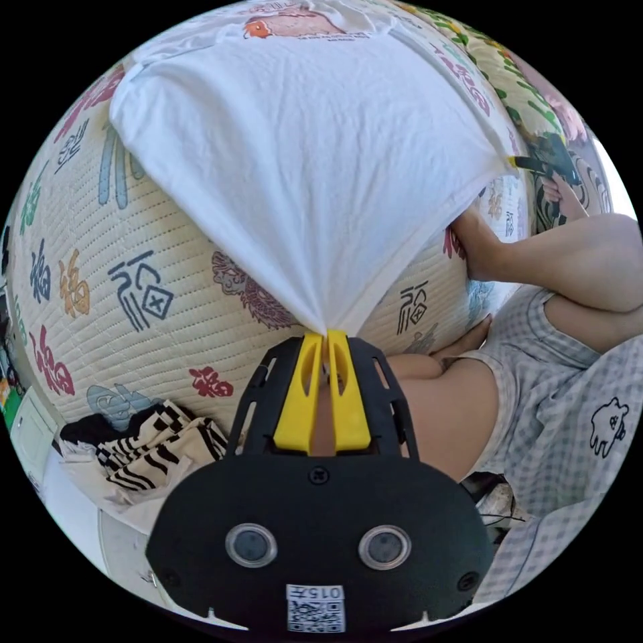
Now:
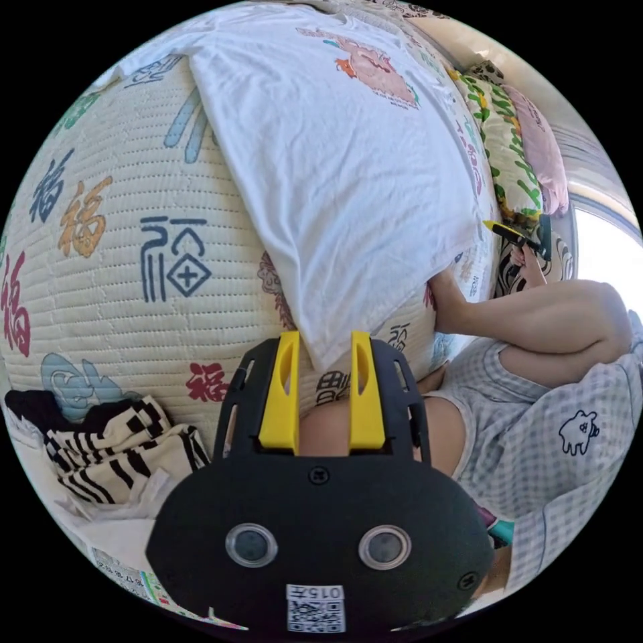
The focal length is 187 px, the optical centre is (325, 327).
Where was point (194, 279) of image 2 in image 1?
[162, 304]
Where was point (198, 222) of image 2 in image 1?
[147, 255]
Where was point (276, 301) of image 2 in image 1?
[243, 300]
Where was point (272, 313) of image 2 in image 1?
[241, 312]
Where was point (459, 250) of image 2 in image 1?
[480, 184]
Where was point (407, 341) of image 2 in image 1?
[429, 302]
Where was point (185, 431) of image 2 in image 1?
[202, 423]
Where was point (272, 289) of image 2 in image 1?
[233, 290]
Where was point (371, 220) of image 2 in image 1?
[336, 172]
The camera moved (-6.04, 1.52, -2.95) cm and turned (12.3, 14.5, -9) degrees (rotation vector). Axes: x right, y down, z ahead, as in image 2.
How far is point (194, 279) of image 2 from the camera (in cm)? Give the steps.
Match in image 1: (162, 304)
Lens distortion: too large to triangulate
Depth ~ 11.6 cm
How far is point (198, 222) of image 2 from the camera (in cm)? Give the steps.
Match in image 1: (147, 255)
Lens distortion: too large to triangulate
Depth ~ 10.5 cm
